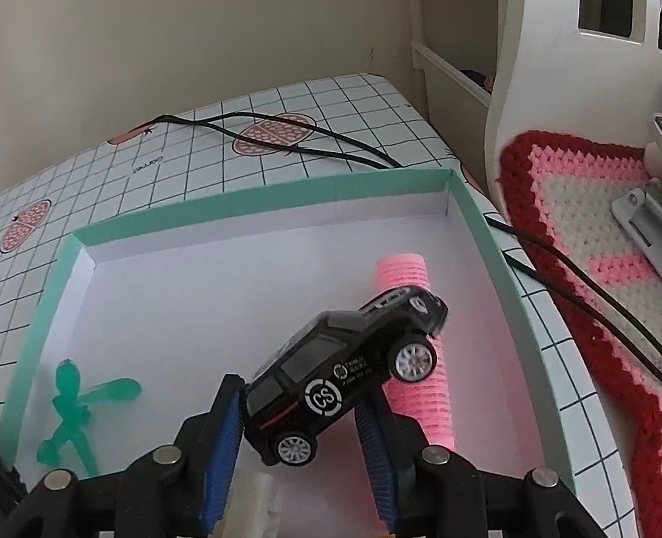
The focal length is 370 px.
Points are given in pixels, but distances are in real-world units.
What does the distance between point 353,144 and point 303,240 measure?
10.3 cm

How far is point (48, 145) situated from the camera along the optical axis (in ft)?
1.29

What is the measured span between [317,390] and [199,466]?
3.7 centimetres

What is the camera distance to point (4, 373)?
0.17 metres

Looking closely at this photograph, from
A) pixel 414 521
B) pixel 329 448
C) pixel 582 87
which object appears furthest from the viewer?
pixel 582 87

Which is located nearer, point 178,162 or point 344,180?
point 344,180

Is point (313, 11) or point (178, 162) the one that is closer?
point (178, 162)

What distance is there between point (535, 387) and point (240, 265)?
0.15 m

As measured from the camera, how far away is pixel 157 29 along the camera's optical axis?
1.115 feet

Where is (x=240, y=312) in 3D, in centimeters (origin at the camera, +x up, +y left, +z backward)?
(-2.1, 4.3, -17.5)

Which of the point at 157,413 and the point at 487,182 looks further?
the point at 487,182

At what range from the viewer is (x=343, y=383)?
9.8cm

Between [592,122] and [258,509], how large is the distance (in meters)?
0.28

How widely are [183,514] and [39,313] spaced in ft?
0.53

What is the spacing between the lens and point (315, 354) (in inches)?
4.01

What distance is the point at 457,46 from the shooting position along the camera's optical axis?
15.66 inches

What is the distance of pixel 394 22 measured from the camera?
38.7 cm

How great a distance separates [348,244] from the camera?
7.71 inches

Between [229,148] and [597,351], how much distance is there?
11.41 inches

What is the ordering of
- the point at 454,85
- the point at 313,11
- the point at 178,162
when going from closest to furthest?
the point at 178,162
the point at 454,85
the point at 313,11

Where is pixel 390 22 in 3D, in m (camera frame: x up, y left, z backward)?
(0.306, -0.081, -0.387)

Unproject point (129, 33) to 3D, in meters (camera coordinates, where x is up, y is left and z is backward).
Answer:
(0.287, 0.230, -0.332)

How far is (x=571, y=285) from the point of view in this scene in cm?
17.1
